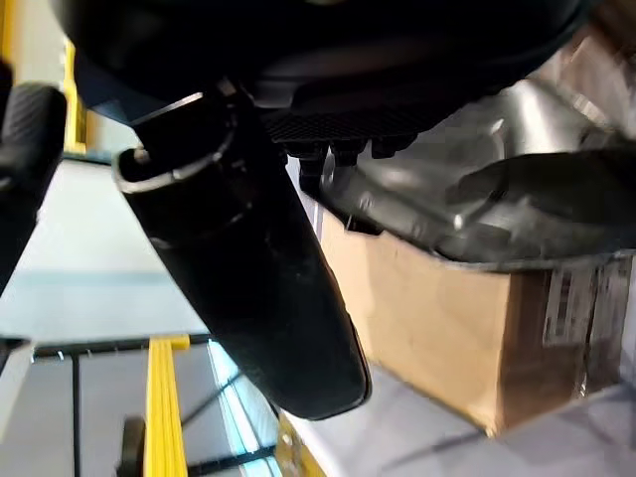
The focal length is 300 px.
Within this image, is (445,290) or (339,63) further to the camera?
(445,290)

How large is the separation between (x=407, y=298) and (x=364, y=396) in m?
0.16

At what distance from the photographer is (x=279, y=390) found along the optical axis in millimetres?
85

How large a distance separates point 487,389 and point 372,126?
0.20m

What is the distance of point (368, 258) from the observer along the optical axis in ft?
0.93

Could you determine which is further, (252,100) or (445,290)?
(445,290)

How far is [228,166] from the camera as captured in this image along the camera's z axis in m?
0.05

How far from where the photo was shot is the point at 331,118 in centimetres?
6.8

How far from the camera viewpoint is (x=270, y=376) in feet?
0.27

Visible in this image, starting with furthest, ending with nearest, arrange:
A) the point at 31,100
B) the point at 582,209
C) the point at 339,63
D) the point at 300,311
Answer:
the point at 582,209 → the point at 31,100 → the point at 300,311 → the point at 339,63

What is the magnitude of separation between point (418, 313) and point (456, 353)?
0.04 m

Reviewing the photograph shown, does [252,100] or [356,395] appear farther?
[356,395]

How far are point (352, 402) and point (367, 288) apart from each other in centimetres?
19.6

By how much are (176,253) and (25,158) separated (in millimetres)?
104

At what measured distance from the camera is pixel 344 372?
8.6cm

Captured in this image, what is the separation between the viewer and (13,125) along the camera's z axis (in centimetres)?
11.1

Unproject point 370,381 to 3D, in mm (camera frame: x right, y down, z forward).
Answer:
(18, 45, 102)

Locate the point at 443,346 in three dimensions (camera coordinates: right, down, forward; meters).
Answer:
(0.091, 0.071, 0.217)

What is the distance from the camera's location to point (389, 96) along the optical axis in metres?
0.06

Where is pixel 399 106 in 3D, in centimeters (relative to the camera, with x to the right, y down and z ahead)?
(1.7, -3.0, 6.3)

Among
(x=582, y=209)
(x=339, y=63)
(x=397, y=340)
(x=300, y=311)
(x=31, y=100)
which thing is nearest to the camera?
(x=339, y=63)

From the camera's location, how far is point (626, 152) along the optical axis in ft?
0.51
